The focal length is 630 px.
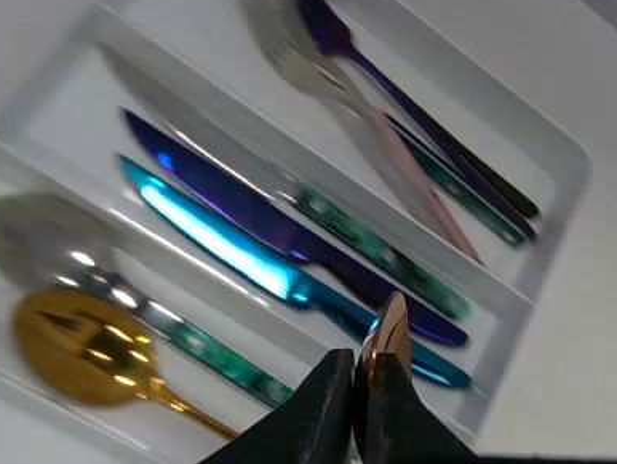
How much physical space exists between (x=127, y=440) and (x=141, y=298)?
6.5 cm

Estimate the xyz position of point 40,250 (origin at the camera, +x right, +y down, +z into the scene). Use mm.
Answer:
(-119, 9, 294)

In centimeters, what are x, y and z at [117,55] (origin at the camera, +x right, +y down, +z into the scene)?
(-9.3, -8.6, 32.9)

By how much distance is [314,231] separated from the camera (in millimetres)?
333

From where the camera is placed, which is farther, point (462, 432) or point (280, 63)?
point (280, 63)

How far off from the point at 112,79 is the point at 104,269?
96mm

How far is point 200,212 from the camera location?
1.041ft

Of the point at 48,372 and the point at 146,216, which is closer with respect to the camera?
the point at 48,372

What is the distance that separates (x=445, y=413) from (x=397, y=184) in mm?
128

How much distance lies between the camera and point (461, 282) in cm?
33.8

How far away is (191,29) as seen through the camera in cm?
34.4

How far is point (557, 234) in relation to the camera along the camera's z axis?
37.1 centimetres

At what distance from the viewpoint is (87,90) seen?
322mm

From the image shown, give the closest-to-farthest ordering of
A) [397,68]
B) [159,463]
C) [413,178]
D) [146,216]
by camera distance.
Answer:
[159,463] < [146,216] < [413,178] < [397,68]

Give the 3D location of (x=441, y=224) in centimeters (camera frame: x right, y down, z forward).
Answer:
(7.4, -0.4, 34.2)

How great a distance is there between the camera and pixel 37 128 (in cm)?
31.2

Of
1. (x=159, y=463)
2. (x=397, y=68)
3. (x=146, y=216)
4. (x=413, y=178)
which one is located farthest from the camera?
(x=397, y=68)

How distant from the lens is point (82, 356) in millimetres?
270

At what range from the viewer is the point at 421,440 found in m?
0.087

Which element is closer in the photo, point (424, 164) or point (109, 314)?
point (109, 314)

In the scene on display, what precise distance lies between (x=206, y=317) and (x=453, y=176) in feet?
0.518

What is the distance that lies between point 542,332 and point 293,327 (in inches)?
6.11

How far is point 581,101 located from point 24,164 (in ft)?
1.088
